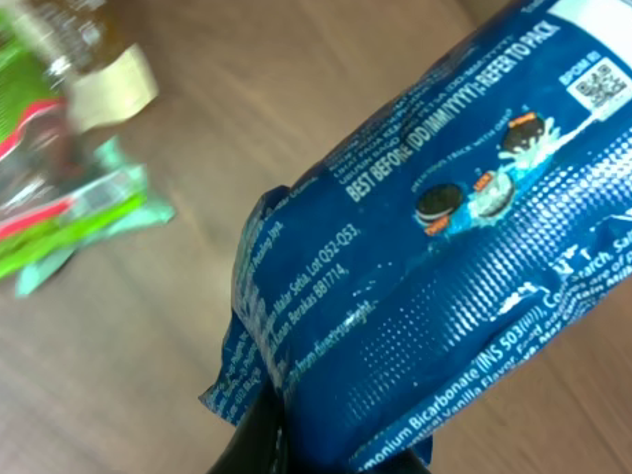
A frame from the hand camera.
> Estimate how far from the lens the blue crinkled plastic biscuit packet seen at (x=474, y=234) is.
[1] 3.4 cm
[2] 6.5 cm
[2]
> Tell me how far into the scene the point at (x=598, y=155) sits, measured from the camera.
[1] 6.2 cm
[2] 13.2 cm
[1]
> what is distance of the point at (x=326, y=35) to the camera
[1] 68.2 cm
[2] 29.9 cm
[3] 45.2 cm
[3]
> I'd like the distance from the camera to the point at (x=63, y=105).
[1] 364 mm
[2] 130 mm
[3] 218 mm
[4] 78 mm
[1]
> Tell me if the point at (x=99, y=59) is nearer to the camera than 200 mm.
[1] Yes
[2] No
[2]
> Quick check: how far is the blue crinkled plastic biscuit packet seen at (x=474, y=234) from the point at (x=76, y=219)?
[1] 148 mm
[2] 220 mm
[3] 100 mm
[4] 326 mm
[4]
